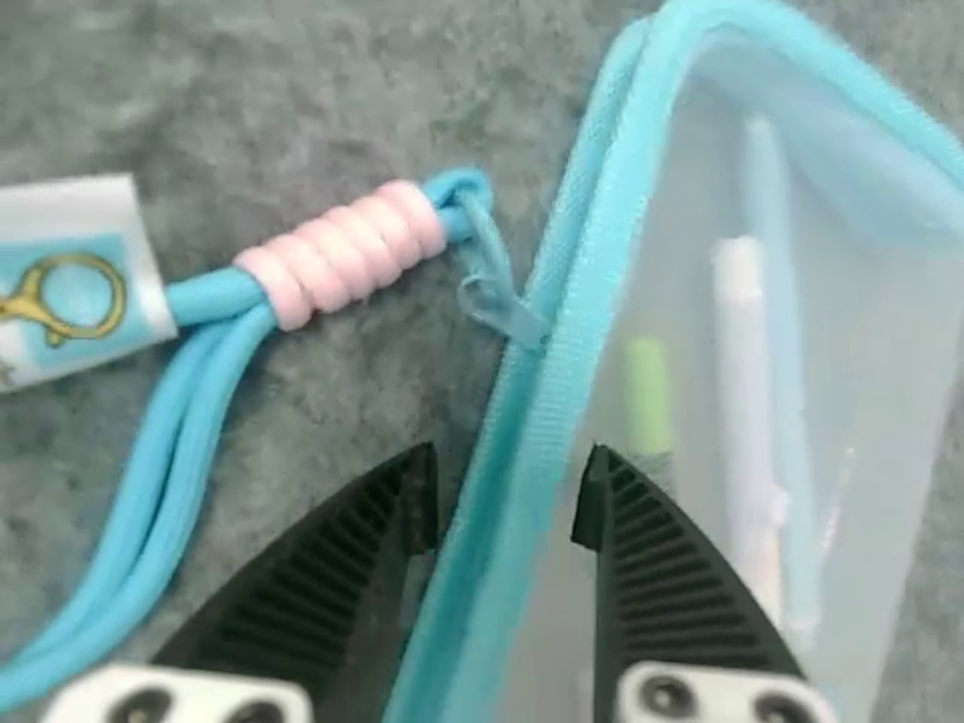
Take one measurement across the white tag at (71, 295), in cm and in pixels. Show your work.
Real span ≈ 2.6 cm
Edges: (40, 183), (91, 366)
Apparent span = √((91 - 40)² + (366 - 183)²) = 190 px
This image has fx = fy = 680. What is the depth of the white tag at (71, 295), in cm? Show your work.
Distance = focal length · real span / apparent span = 680 · 2.6 / 190 = 9.3 cm
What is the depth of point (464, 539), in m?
0.128
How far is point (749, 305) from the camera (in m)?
0.174
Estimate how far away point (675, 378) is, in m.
0.165
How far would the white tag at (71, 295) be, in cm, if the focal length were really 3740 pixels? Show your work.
Distance = focal length · real span / apparent span = 3740 · 2.6 / 190 = 51.2 cm
